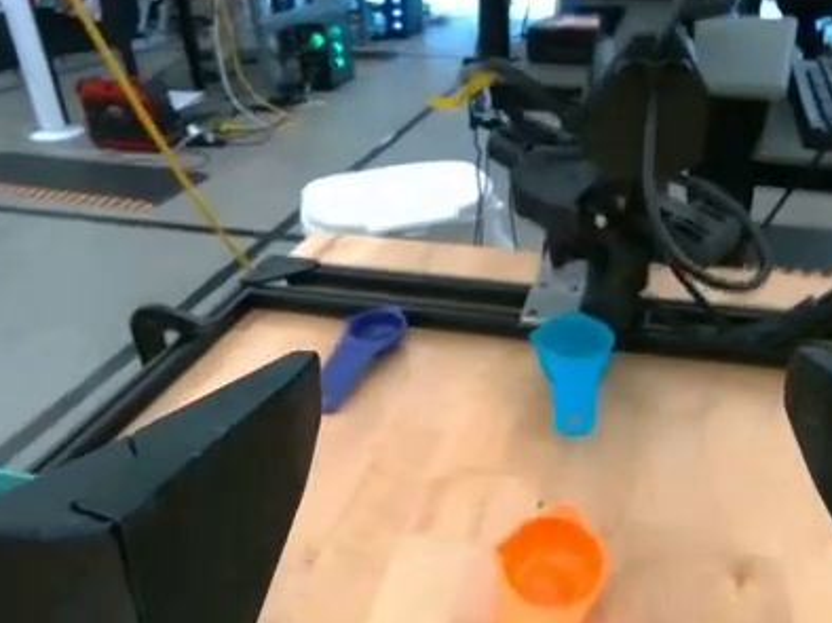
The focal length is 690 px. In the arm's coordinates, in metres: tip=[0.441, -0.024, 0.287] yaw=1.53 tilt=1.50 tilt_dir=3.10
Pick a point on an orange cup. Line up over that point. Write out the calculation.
Orange cup: at (550, 564)
Going straight down, the gripper lands: below the picture
Error right in the picture ≈ 0.016 m
Error up in the picture ≈ 0.200 m
Picture right, in the arm's axes = (cos(yaw), sin(yaw)) = (cos(1.53), sin(1.53)) = (0.041, 0.999)
Picture up, in the arm's axes = (-sin(yaw), cos(yaw)) = (-0.999, 0.041)
Move = error right × picture right + error up × picture up = 0.016 × (0.041, 0.999) + 0.200 × (-0.999, 0.041) = (-0.199, 0.024) m
Goal = tip + move = (0.441, -0.024) + (-0.199, 0.024) = (0.242, 0.000) m
Length of the move = √((-0.199)² + 0.024²) = 0.200 m
Lined up to begin with (within 0.02 m)? 0.200 ≥ 0.02, so no
